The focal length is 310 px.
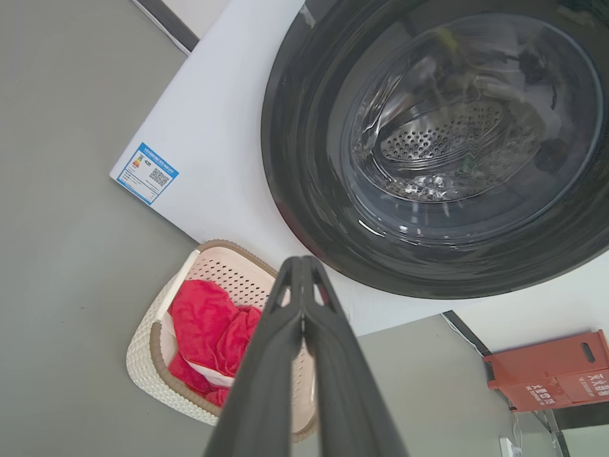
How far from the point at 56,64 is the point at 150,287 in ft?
1.582

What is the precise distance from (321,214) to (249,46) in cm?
23.9

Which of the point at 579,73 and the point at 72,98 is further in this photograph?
the point at 72,98

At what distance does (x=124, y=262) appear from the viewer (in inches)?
20.33

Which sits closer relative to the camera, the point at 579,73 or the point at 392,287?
the point at 579,73

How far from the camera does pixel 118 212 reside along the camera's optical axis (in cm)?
54.4

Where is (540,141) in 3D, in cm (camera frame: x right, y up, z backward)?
(29.7, 10.9, -37.6)

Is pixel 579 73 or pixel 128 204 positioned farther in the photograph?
pixel 128 204

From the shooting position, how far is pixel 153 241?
1.861 ft

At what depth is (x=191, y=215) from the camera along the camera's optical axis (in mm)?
559

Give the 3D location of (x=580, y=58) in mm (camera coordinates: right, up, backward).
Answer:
(278, 172, -292)

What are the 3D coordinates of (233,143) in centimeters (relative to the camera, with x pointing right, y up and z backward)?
(-10.2, 12.3, -43.8)

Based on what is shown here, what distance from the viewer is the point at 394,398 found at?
34.38 inches

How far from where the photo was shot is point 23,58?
0.535m

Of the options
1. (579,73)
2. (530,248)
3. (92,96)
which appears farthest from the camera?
(92,96)

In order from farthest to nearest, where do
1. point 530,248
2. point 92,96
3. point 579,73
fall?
point 92,96 → point 530,248 → point 579,73

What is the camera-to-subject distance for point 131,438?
41.8 cm

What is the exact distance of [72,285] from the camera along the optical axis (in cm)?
45.1

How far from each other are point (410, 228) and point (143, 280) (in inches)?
17.73

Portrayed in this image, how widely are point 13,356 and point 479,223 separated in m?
0.651

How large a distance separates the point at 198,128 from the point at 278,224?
0.194m

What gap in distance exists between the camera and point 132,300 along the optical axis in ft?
1.636

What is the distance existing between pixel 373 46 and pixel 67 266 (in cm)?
51.4
